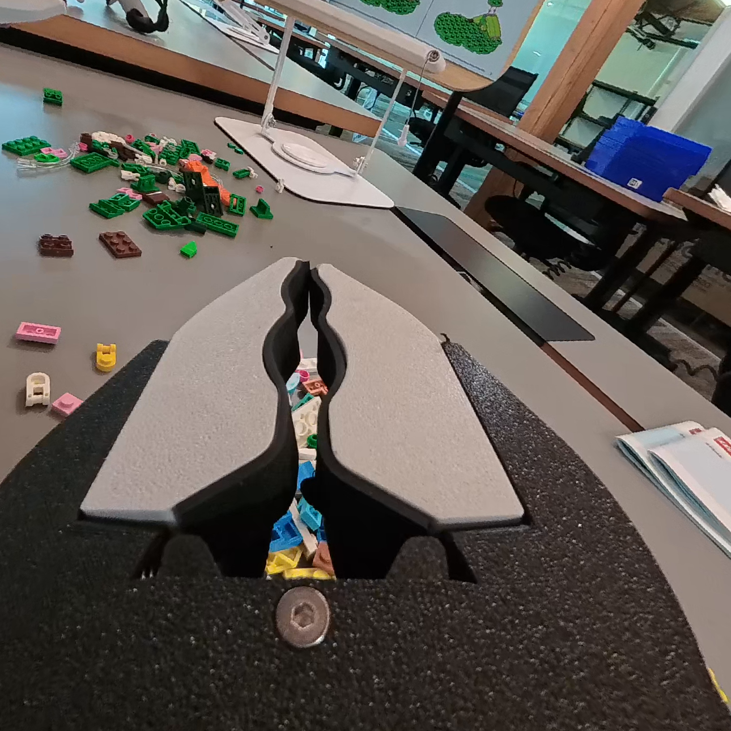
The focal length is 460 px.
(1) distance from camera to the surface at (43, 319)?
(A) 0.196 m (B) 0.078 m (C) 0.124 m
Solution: (A) 0.196 m
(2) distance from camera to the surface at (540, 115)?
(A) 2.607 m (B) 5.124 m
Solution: (A) 2.607 m
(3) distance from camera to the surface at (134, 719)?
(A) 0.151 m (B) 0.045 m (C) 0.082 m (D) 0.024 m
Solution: (B) 0.045 m
